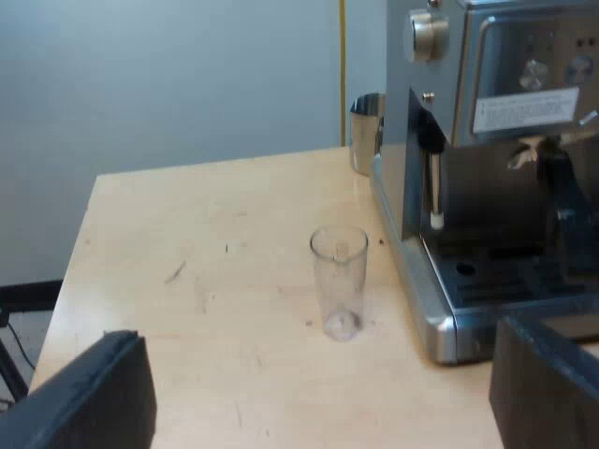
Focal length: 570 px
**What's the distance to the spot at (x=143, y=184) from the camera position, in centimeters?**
About 79.4 centimeters from the camera.

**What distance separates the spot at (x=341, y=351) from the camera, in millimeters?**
Approximately 545 millimeters.

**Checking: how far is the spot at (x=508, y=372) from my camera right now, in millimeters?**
The depth is 111 millimeters.

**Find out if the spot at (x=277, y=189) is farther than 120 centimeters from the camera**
no

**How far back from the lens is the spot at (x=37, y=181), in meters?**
It's 1.447 meters away.

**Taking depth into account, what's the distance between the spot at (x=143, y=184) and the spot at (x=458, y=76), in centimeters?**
Roughly 53.2 centimeters in a straight line.

